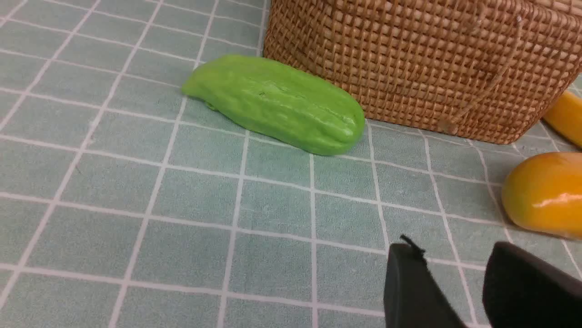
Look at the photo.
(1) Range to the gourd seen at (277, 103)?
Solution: Close to 27.9 centimetres.
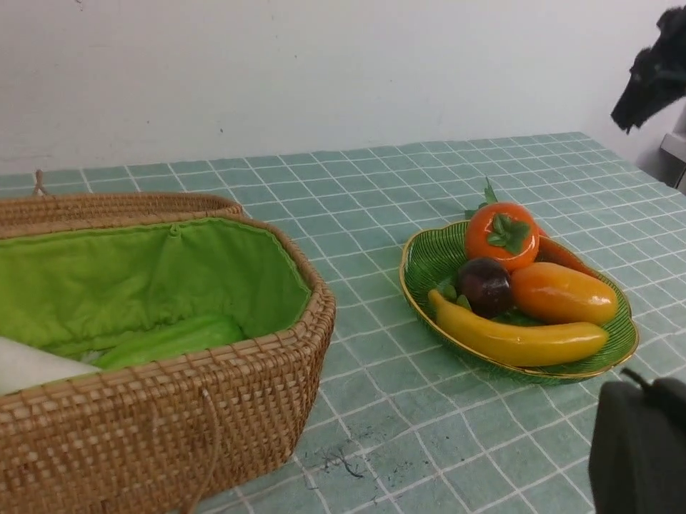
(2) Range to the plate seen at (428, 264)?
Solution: Close to 73.0 centimetres.
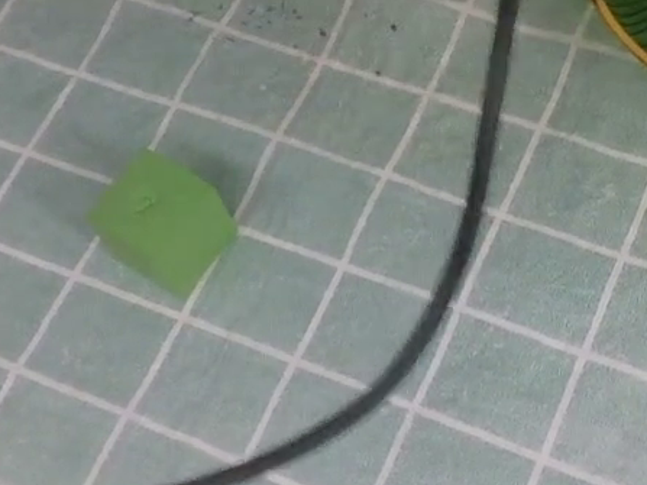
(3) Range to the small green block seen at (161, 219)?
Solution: Close to 48.1 centimetres.
